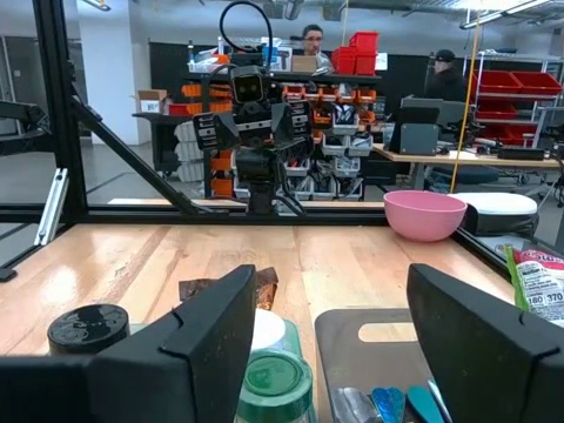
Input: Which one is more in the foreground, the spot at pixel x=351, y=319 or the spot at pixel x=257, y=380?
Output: spot at pixel x=257, y=380
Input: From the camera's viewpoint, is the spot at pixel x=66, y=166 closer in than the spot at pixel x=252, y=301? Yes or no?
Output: No
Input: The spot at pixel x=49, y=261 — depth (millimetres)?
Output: 585
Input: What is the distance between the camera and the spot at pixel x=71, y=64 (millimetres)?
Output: 680
